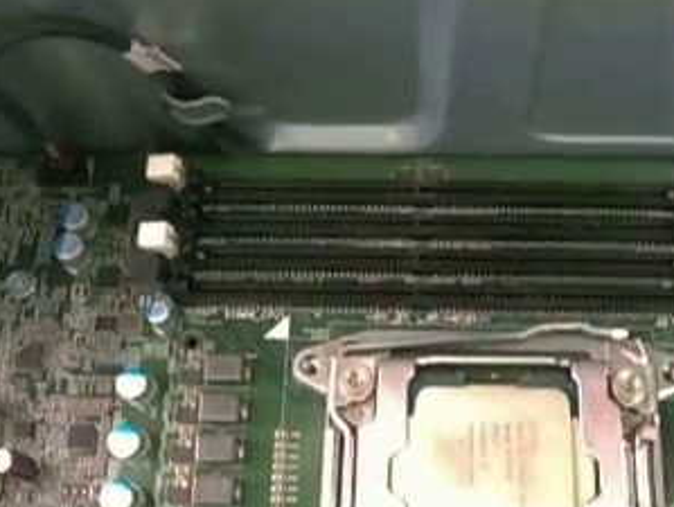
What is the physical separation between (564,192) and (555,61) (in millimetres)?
43

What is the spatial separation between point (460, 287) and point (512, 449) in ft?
0.151

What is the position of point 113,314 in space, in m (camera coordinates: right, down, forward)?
(-0.060, 0.017, 0.245)

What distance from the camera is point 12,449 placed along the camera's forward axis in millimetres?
222

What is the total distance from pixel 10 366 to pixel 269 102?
99 mm

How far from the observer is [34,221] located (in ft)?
0.846

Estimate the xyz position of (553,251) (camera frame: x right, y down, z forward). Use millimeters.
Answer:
(59, -1, 240)

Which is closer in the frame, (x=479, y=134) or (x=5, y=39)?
(x=5, y=39)

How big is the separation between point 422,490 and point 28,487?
10.0cm

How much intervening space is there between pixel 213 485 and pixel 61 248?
0.252 feet

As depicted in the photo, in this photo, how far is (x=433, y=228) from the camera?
0.798ft

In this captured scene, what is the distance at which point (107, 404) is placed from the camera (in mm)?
235

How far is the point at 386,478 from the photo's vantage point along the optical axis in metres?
0.216

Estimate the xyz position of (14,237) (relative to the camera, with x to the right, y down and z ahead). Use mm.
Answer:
(-91, -4, 256)

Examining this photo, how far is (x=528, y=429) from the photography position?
8.50 inches

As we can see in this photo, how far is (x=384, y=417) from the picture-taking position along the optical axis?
0.221 metres

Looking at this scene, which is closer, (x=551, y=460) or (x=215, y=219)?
(x=551, y=460)

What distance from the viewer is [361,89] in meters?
0.236

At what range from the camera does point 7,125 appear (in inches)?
9.76

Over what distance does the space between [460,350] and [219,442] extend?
65 mm

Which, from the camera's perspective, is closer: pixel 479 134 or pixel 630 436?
pixel 630 436
